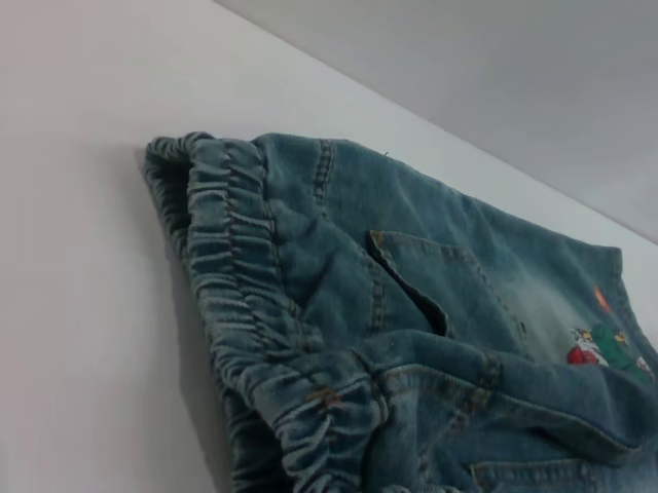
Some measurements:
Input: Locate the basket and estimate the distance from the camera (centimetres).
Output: I can't spot any basket.
Input: Determine whether point [644, 91] is located at a distance greater than 40 cm from the camera. (yes/no)
Output: yes
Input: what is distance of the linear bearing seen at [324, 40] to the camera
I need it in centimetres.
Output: I can't answer that: there isn't a linear bearing in the photo.
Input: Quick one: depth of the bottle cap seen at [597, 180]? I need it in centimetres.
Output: I can't spot any bottle cap.
Input: Distance from the bunched waist seen at [238, 298] to point [331, 309]? I need it in centimetres.
Output: approx. 4.3 cm
